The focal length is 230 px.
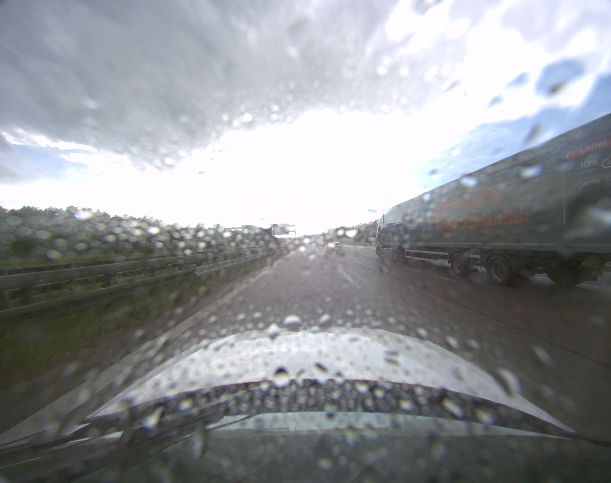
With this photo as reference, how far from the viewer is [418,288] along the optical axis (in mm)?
7065

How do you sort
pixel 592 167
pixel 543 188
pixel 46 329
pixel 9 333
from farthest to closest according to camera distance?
1. pixel 543 188
2. pixel 592 167
3. pixel 46 329
4. pixel 9 333

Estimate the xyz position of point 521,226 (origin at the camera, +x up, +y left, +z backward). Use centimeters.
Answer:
(39, -614, -664)

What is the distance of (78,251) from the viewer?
5047 cm

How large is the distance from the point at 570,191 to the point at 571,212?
19.2 inches

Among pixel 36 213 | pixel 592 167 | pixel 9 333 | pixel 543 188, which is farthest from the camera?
pixel 36 213

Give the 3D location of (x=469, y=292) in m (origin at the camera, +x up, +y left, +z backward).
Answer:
(-1.46, -4.50, -6.46)

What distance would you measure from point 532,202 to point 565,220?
3.22ft

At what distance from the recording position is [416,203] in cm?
1329

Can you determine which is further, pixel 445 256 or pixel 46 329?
pixel 445 256

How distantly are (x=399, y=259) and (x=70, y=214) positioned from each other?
85.1 metres

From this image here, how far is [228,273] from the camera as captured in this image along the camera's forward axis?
1043 centimetres

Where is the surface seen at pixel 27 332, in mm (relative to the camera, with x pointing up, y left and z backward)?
(-1312, 4046, -3277)

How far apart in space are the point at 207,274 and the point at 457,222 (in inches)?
411

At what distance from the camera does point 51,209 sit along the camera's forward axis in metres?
58.6

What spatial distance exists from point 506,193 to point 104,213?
252ft

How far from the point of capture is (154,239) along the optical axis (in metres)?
68.2

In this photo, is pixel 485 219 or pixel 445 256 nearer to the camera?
pixel 485 219

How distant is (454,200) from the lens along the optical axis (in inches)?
376

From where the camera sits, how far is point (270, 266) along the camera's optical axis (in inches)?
565

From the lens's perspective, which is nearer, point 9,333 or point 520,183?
point 9,333

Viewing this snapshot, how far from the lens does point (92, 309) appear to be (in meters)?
4.09

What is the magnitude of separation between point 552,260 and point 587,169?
6.93ft
